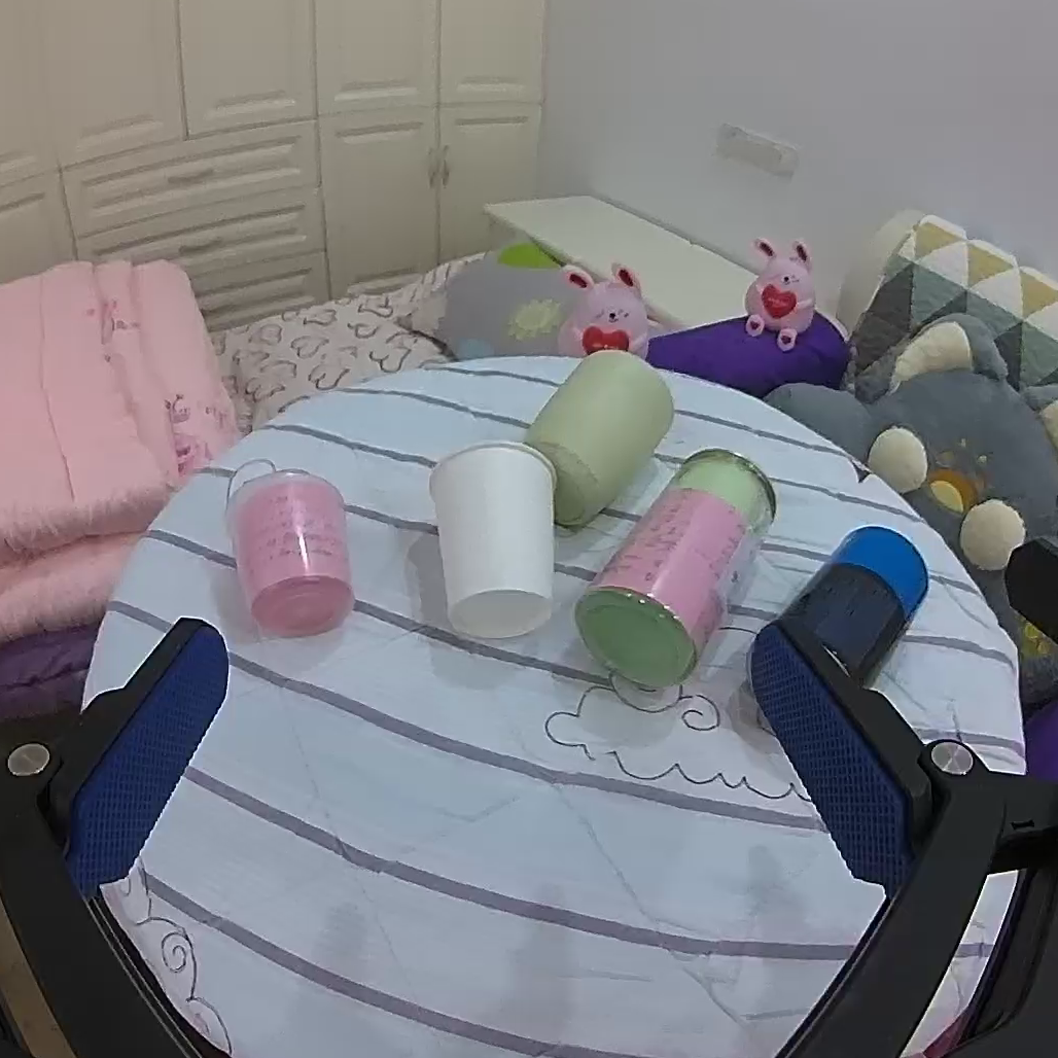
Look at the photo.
For a 130 millimetres opening, is the white paper cup located at (490,490) narrow enough?
a. Yes b. No
a
longest dimension the white paper cup located at (490,490)
a. 29 millimetres b. 105 millimetres c. 55 millimetres
b
What does the pink cup located at (284,518) measure lengthwise?
a. 53 millimetres b. 88 millimetres
b
